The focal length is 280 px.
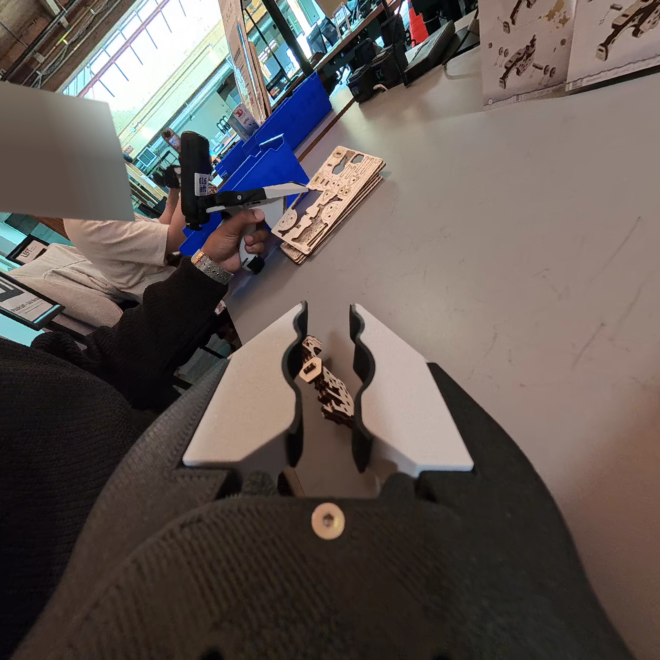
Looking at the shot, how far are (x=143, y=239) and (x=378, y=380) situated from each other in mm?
1218

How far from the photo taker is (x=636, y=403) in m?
0.11

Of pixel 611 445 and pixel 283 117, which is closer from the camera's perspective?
pixel 611 445

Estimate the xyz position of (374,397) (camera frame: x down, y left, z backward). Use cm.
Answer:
(2.0, -1.3, -8.0)

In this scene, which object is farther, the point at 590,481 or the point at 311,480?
the point at 311,480

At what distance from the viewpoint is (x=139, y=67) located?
4695mm

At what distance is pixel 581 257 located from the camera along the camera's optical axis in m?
0.16

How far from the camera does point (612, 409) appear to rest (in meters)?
0.12

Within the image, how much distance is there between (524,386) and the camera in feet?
0.46

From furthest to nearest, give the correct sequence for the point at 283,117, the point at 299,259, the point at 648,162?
the point at 283,117 → the point at 299,259 → the point at 648,162

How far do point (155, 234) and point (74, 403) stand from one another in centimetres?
96.5

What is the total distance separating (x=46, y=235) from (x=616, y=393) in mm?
5601

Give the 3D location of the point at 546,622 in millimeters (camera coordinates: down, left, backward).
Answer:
(41, -31, -39)

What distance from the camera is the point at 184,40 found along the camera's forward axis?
4.68m

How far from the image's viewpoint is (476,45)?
1.471 feet

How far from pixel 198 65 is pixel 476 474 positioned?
23.294ft

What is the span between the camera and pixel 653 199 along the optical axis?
0.499ft
